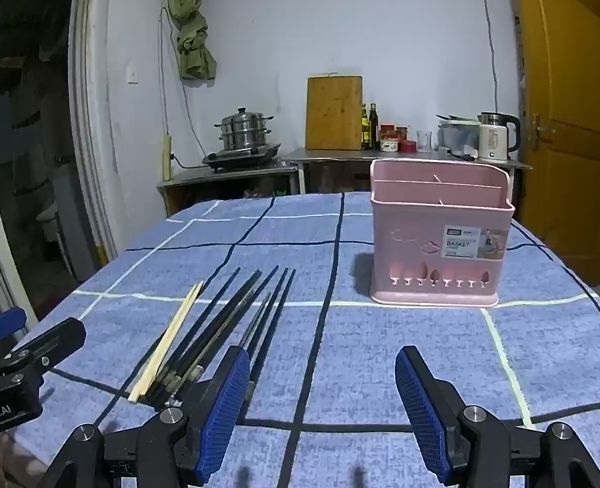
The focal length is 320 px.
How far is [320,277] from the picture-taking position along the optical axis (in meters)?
0.381

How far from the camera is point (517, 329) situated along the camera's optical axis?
243 millimetres

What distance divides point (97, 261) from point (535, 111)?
2.426 meters

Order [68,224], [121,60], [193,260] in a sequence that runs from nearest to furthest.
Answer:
[193,260]
[121,60]
[68,224]

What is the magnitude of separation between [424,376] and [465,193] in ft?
0.888

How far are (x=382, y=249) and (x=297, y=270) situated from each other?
0.135m

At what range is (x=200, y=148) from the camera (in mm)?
1873

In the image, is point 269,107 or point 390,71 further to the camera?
point 269,107

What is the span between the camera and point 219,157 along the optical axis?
1457 mm

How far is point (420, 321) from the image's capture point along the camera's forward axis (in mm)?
280

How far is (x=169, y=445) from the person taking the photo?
60 millimetres

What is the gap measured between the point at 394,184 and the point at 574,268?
73.55 inches

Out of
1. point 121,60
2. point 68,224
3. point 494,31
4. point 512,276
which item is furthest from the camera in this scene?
point 68,224

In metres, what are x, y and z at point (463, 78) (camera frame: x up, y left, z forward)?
(0.977, -0.907, 1.443)

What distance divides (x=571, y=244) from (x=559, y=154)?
0.539m

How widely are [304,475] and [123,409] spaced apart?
0.524 feet

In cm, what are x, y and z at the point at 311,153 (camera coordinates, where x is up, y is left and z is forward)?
(46.6, -5.6, 156.6)

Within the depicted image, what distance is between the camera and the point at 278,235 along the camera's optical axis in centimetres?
52.4

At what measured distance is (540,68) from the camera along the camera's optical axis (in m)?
1.028

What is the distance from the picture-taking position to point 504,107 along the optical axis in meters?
1.440

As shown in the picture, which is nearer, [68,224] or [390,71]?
[390,71]

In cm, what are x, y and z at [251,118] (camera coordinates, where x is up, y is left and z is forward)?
(63.2, 24.8, 148.8)
